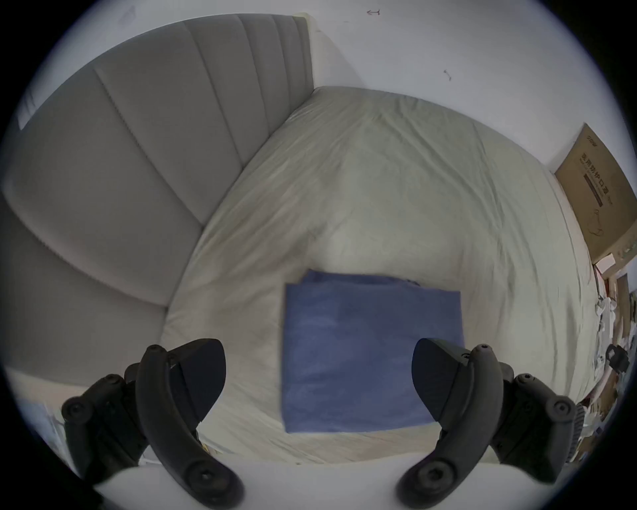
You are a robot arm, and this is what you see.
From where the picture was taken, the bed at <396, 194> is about 28.9 centimeters away.
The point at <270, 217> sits 28.4 centimeters from the camera.
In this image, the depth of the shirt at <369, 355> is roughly 20.4 centimeters.
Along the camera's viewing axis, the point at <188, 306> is 24.5 centimeters out.
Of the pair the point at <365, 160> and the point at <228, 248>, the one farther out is the point at <365, 160>.
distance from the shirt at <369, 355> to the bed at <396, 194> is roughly 25.1 centimeters
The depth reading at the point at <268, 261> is 25.2 centimeters.
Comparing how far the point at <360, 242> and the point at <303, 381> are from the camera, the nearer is the point at <303, 381>.
